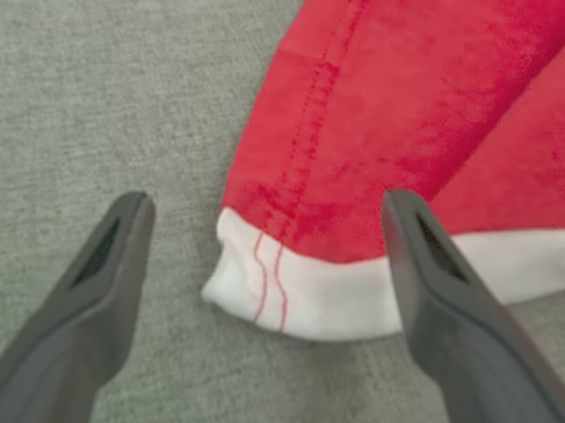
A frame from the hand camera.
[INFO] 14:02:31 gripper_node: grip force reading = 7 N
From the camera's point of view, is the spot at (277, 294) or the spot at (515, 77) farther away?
The spot at (515, 77).
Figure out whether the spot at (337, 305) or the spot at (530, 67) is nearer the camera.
The spot at (337, 305).
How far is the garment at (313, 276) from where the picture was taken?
~119 mm.
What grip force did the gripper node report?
7 N
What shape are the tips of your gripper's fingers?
The tips are rounded.
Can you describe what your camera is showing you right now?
A piece of red fabric with a white band along its edge lies on a grey, woven-looking surface. Two dark grey gripper fingers reach in from the bottom left and bottom right.
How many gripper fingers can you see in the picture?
I can see two gripper fingers.
